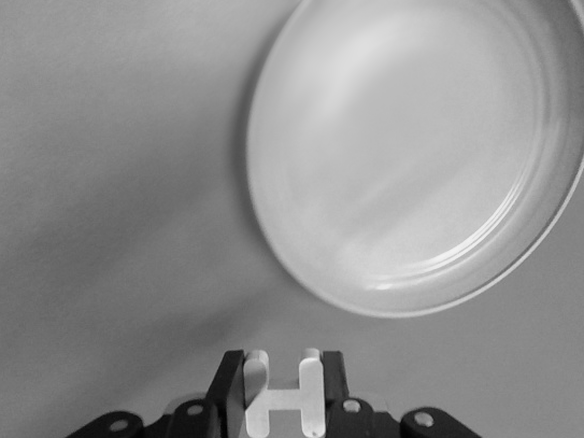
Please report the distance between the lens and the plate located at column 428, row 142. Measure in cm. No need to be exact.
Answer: 23
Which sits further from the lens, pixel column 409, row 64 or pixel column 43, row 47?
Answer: pixel column 409, row 64
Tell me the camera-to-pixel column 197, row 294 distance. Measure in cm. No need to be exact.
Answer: 24
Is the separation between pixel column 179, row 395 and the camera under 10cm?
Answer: no
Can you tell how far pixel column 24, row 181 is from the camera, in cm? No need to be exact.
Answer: 20
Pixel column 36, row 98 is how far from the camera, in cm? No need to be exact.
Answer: 19
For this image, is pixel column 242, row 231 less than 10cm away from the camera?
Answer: no
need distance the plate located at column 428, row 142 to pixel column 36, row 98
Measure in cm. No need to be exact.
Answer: 19
